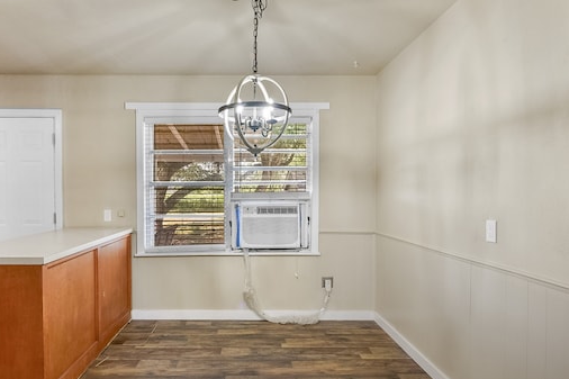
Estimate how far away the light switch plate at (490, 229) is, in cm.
197.9
